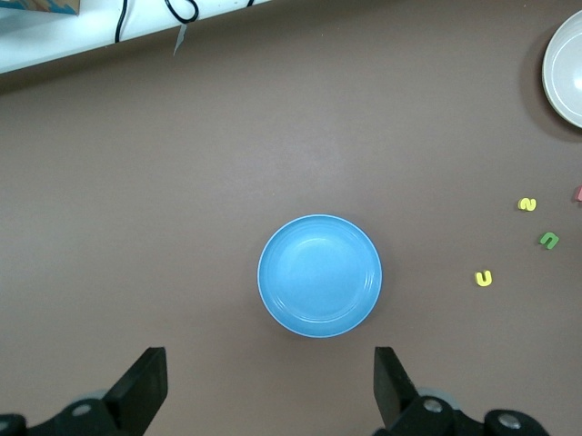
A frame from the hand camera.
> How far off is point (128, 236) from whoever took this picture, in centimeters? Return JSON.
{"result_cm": 58.8}
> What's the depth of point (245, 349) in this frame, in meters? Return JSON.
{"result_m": 0.587}
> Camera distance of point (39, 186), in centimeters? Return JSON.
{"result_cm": 59.0}
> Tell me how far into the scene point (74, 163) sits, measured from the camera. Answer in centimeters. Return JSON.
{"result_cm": 58.8}
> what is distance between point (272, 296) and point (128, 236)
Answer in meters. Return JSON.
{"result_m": 0.261}
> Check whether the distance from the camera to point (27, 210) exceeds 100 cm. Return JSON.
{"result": false}
